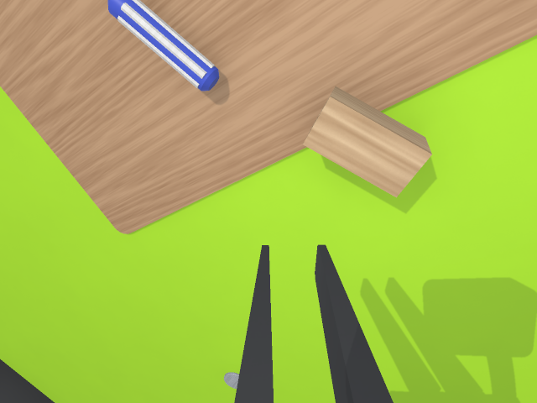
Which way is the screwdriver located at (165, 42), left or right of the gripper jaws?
Left.
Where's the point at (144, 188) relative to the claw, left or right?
Left.
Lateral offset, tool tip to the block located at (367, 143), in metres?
Right by 0.04 m.
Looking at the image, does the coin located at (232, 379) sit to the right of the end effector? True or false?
False.
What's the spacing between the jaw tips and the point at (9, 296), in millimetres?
411 mm.
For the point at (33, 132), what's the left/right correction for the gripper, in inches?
Left by 7 in.
